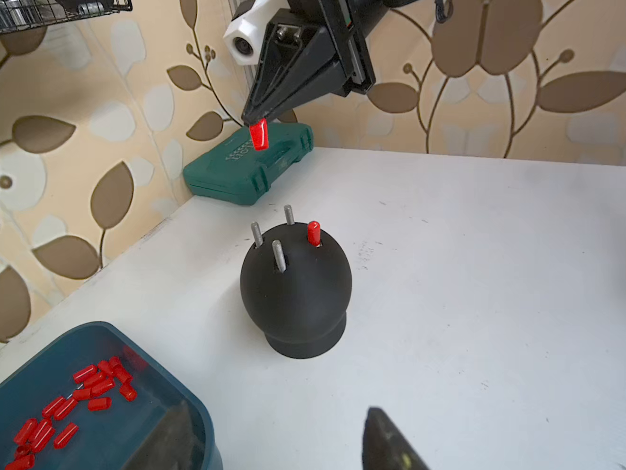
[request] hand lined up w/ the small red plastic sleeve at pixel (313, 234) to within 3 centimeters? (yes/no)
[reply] No.
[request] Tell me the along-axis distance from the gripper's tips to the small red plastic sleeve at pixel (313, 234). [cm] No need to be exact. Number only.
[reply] 20
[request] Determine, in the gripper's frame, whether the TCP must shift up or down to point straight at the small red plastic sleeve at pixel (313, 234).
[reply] down
